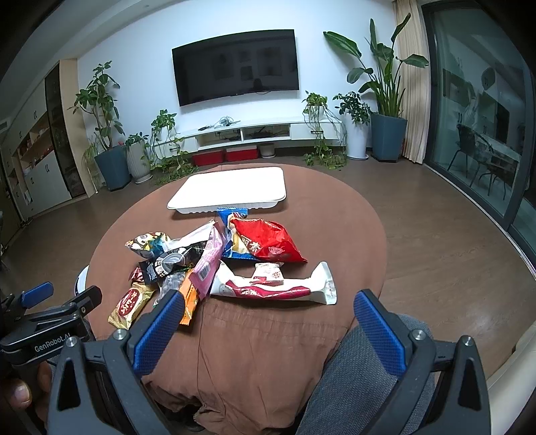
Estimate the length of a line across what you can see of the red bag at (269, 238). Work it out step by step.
True size ≈ 5.6 cm
Edge pixels: (268, 261), (270, 221)
Size in pixels = sqrt((270 - 268)^2 + (261 - 221)^2) = 40 px
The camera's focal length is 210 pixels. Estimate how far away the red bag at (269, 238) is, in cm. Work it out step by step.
Depth = focal length * true size / size in pixels = 210 * 5.6 / 40 = 29.4 cm
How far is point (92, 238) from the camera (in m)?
1.276
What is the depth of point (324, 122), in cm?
176.1
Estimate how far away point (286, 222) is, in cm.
36.9
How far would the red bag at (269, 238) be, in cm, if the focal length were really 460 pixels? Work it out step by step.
Depth = focal length * true size / size in pixels = 460 * 5.6 / 40 = 64.4 cm
